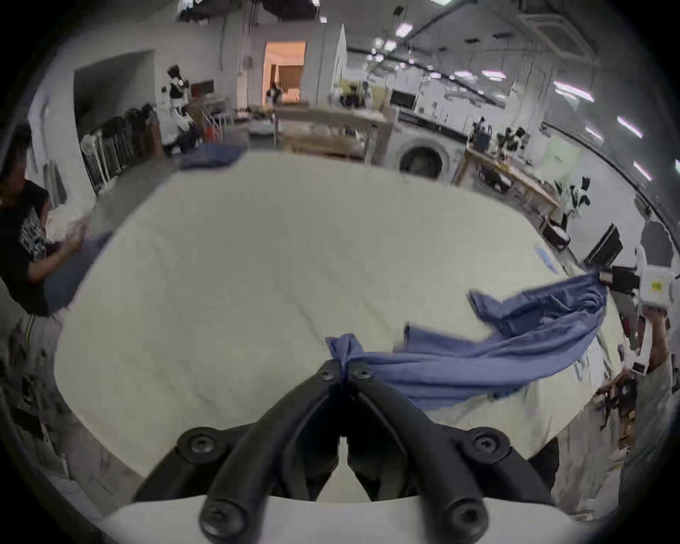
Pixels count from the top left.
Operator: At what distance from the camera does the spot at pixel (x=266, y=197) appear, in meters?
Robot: The spot at pixel (x=266, y=197) sits about 0.55 meters away.
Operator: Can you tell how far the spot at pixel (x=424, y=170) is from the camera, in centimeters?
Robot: Around 138 centimeters.
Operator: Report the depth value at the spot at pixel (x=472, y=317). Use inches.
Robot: 16 inches.
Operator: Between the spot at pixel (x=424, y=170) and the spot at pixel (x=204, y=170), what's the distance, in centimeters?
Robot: I get 149 centimeters.
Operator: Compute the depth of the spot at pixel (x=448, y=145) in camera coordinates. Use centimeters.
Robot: It's roughly 116 centimeters from the lens.
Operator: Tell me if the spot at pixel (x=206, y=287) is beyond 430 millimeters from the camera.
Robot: no
